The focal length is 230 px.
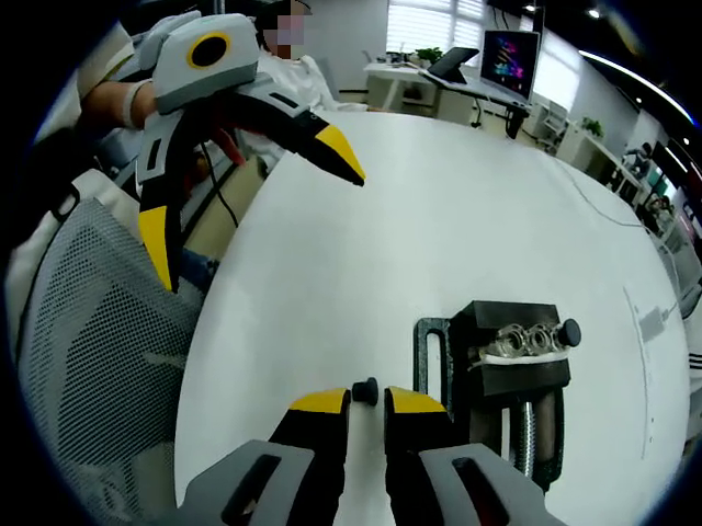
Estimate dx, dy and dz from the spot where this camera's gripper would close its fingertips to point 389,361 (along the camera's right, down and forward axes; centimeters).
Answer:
(1.6, -0.3, 3.2)

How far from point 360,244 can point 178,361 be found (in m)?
0.21

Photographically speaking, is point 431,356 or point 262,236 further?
point 262,236

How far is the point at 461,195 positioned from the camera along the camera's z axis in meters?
0.27

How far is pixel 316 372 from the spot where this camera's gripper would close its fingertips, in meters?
0.04

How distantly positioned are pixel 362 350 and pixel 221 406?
118 mm

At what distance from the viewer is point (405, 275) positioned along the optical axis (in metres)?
0.20

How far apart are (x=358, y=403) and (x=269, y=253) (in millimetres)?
154

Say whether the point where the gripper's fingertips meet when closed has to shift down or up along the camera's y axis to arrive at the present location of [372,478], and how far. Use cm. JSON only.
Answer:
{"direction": "down", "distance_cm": 7.0}

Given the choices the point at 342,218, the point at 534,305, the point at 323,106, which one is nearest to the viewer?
the point at 534,305

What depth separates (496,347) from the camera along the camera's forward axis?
0.382 feet

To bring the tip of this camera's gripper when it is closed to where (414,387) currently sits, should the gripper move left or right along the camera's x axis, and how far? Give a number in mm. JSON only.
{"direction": "right", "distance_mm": 32}

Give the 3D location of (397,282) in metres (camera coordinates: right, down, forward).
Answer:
(0.030, 0.003, 0.194)

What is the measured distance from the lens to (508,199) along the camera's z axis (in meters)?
0.27

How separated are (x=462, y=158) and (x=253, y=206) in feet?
1.09

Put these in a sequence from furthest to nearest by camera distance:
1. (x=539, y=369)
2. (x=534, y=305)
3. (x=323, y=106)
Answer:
(x=323, y=106) → (x=534, y=305) → (x=539, y=369)

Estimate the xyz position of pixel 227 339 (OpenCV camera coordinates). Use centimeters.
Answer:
(-10.9, 4.9, 16.1)

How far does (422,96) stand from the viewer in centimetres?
278.4

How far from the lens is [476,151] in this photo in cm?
35.5

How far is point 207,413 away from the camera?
126 millimetres

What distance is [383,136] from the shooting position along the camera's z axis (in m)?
0.36

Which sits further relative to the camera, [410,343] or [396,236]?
[396,236]

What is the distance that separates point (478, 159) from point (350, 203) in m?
0.27

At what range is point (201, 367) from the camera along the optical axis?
0.478ft

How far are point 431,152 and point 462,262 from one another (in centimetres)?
22.9

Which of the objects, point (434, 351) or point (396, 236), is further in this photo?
point (396, 236)

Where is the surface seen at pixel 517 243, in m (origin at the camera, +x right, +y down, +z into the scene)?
(0.180, -0.040, 0.226)
